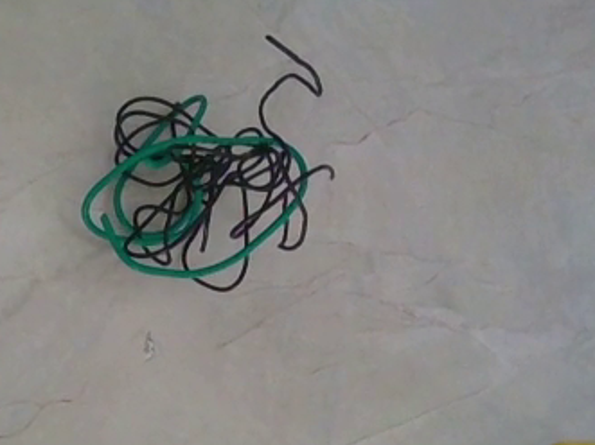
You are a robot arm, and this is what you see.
How far from the camera would you say pixel x=132, y=293 is? -> 28.1 centimetres
How far from the camera would you say pixel x=216, y=282 is? -> 30.5 centimetres
How far from the camera would you say pixel x=376, y=388 is? -> 35.1 centimetres
How far from the camera would you say pixel x=124, y=316 is? -> 27.7 centimetres
How far from the camera would you say pixel x=466, y=47 is? -> 42.8 centimetres
